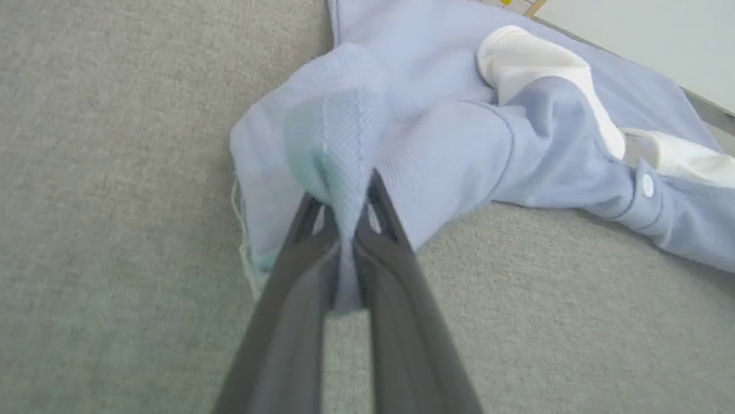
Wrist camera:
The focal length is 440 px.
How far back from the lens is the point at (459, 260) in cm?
19.8 centimetres

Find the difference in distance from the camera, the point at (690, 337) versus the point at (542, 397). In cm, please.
6.5 centimetres

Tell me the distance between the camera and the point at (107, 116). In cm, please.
15.4 centimetres

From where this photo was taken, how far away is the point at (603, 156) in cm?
23.4 centimetres

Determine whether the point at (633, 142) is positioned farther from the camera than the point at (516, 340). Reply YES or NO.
YES

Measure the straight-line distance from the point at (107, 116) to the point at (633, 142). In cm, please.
27.3 centimetres

